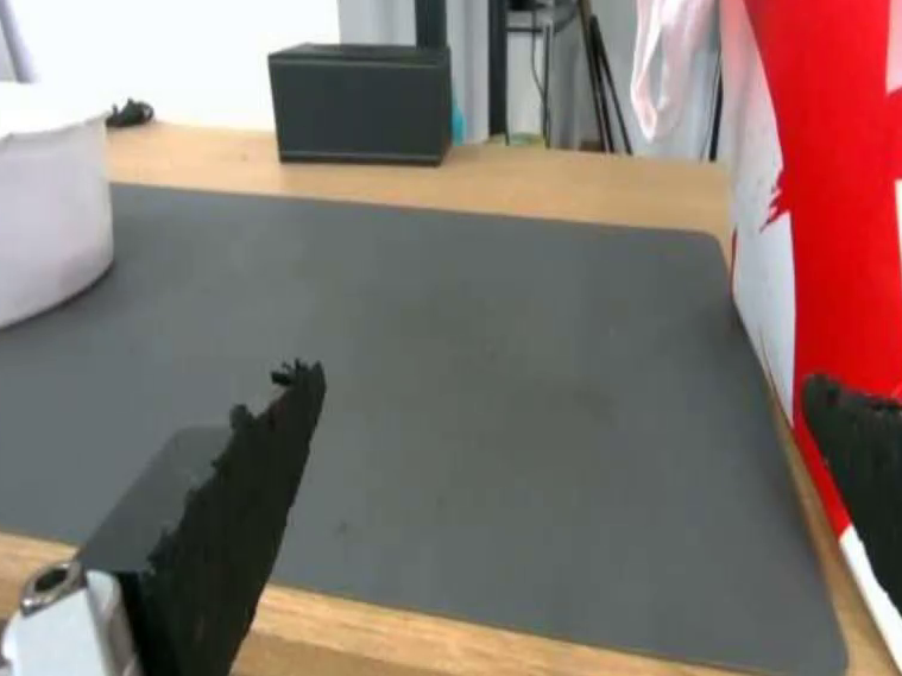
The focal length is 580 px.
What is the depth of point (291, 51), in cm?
69.3
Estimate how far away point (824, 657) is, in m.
0.227
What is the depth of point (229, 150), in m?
0.759
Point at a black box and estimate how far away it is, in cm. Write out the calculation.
Location: (349, 102)
Edge pixels: (274, 102), (451, 106)
Span in the image = √((451 − 274)² + (106 − 102)²) = 177 px
Physical span ≈ 21.2 cm
Depth = focal length × physical span / span in the image = 580 × 21.2 / 177 = 69.5 cm
